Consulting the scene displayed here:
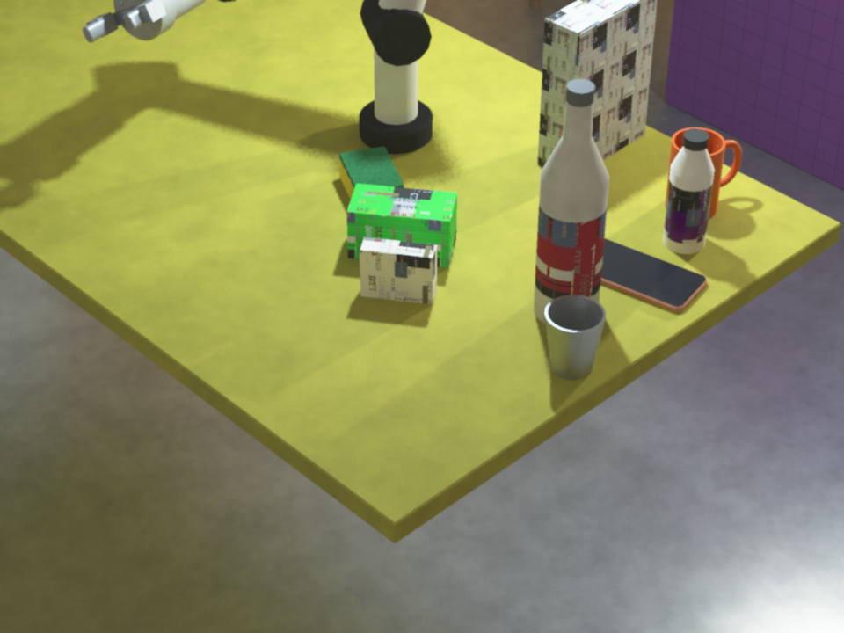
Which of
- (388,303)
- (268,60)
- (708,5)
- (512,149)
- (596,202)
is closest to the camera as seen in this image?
(596,202)

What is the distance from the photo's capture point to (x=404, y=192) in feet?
7.133

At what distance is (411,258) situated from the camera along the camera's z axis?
2.077 m

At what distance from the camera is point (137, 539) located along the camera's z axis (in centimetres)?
280.4

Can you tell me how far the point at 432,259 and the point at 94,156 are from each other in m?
0.546

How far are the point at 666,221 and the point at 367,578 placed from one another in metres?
0.845

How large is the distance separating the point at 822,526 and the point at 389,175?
40.01 inches

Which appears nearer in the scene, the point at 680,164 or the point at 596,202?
the point at 596,202

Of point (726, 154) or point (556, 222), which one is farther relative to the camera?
point (726, 154)

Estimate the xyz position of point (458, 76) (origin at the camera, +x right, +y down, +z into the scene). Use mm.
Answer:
(51, -335, 2524)

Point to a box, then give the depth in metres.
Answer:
(403, 218), 2.135 metres

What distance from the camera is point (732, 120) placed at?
3.709m

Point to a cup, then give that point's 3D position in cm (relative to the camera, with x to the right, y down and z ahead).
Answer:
[573,335], at (16.4, 2.0, 195.5)

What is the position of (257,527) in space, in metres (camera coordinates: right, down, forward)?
(-0.258, 0.330, 2.827)

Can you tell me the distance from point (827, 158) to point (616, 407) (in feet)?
2.747

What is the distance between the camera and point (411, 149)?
236.4 cm

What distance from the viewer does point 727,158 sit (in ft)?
12.014

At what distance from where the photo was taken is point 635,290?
212.3 cm

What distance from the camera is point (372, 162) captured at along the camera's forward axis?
2.284 metres
